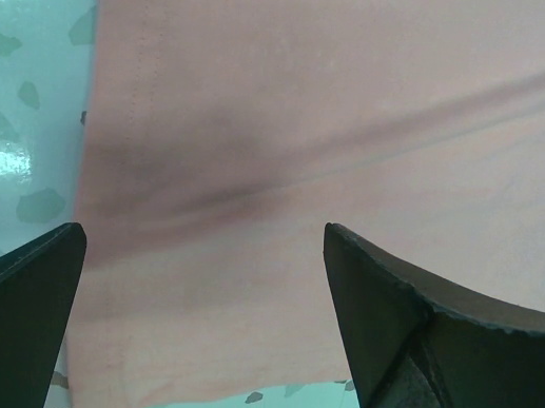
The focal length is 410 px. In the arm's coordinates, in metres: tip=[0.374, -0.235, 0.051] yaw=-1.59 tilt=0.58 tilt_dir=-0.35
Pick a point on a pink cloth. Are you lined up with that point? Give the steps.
Pink cloth: at (310, 68)
Spot straight below the gripper: (189, 198)
Gap right in the picture: about 0.052 m
Gap up in the picture: about 0.055 m
Picture right, in the arm's axes = (cos(yaw), sin(yaw)) = (cos(-1.59), sin(-1.59)) = (-0.019, -1.000)
Picture up, in the arm's axes = (-sin(yaw), cos(yaw)) = (1.000, -0.019)
Move = gap right * picture right + gap up * picture up = 0.052 * (-0.019, -1.000) + 0.055 * (1.000, -0.019) = (0.054, -0.053) m
Goal = tip + move = (0.374, -0.235) + (0.054, -0.053) = (0.428, -0.288) m
Length of the move = sqrt(0.054^2 + (-0.053)^2) = 0.076 m
Lined up (within 0.02 m)? 0.076 >= 0.02, so no
